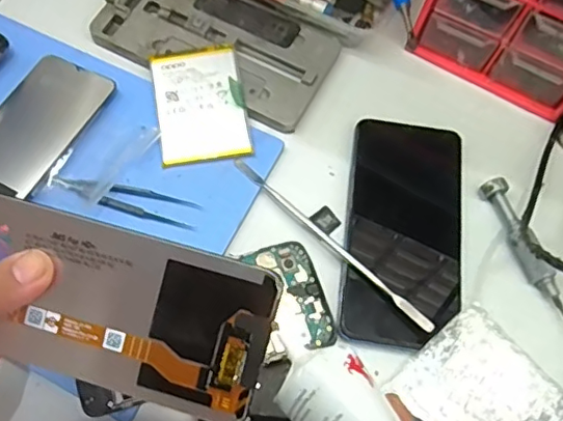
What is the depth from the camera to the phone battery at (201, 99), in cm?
42.7
